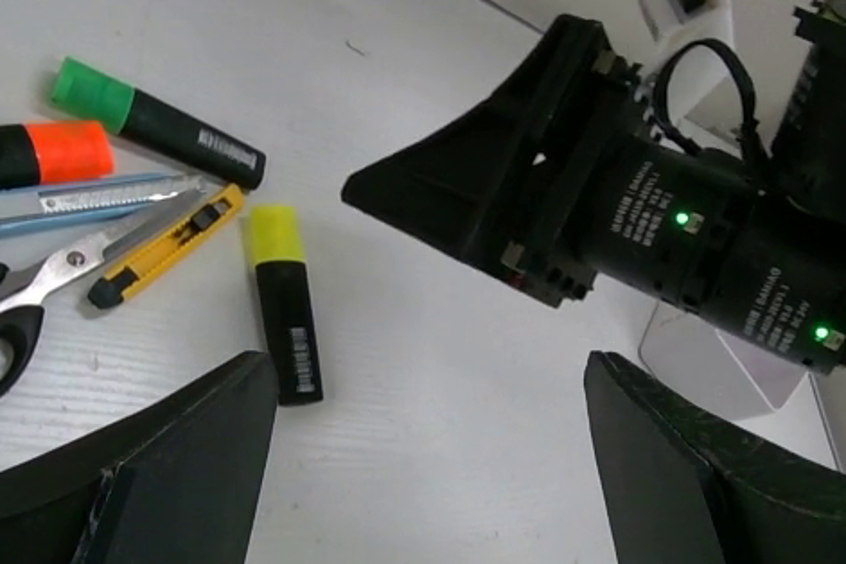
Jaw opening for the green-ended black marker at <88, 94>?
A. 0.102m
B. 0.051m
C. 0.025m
C.

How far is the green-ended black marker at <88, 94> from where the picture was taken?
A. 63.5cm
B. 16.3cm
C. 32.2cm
C.

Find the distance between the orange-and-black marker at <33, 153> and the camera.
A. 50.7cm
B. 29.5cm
B.

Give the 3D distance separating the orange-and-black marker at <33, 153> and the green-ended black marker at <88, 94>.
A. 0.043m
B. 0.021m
A.

